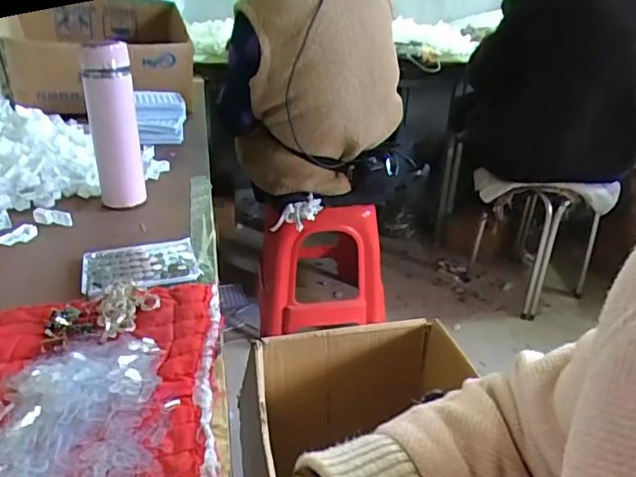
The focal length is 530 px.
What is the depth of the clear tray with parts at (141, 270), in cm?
64.0
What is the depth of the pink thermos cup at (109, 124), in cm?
77.3
